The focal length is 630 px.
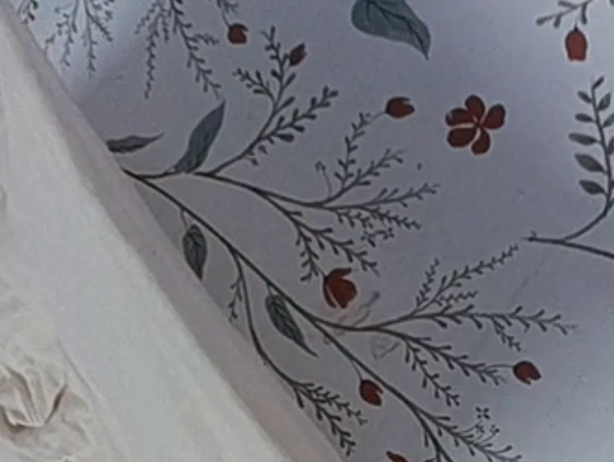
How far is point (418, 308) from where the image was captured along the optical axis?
0.17 metres

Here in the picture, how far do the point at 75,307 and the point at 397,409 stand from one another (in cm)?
11.1

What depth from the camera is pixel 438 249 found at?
0.17m

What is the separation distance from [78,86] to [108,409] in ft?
0.44

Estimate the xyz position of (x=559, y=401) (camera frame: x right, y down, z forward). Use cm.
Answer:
(6.4, 4.4, 14.9)

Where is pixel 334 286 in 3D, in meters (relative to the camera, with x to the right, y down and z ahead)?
(0.008, 0.016, 0.183)

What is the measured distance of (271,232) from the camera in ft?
0.64

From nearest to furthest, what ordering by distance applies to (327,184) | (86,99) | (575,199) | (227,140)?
1. (575,199)
2. (327,184)
3. (227,140)
4. (86,99)

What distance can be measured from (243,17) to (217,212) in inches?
2.73

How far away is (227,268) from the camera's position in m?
0.20

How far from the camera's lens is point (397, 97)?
0.18 metres

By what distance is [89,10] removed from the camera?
0.26 m

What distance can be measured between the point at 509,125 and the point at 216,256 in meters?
0.10

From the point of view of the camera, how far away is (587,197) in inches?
5.99

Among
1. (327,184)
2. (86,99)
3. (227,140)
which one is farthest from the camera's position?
(86,99)

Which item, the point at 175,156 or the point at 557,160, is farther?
the point at 175,156

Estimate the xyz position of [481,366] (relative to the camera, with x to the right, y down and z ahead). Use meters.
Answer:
(0.046, 0.036, 0.160)

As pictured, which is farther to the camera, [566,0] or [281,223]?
[281,223]

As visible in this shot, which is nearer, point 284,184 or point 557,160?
point 557,160

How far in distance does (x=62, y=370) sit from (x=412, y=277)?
12.4 centimetres

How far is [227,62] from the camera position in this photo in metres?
0.21

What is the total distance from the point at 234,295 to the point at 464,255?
7.5 cm

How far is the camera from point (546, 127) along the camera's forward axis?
0.16 m
